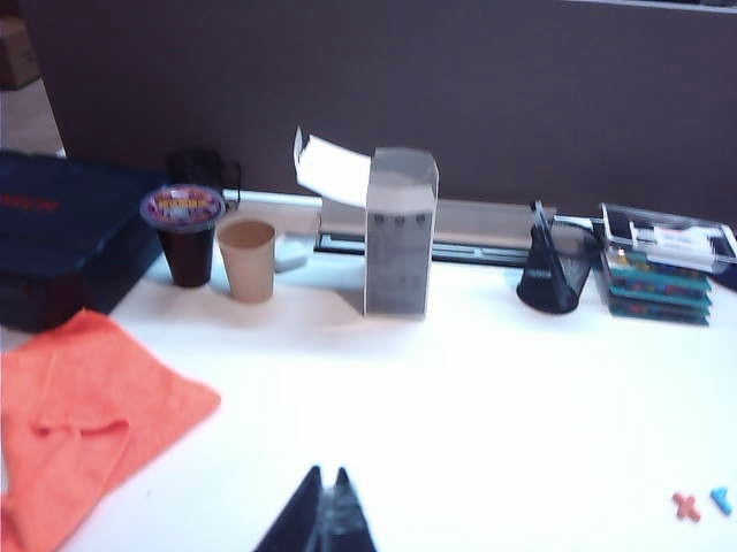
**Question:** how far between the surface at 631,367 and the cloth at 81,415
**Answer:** 60.4 centimeters

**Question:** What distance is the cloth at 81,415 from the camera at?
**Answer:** 51.4 centimeters

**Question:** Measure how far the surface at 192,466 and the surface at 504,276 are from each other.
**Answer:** 48.3 centimeters

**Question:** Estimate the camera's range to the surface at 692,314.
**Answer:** 70.0 centimeters

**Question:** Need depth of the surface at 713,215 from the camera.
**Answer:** 85.2 centimeters

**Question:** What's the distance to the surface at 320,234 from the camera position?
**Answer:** 82.5 centimeters

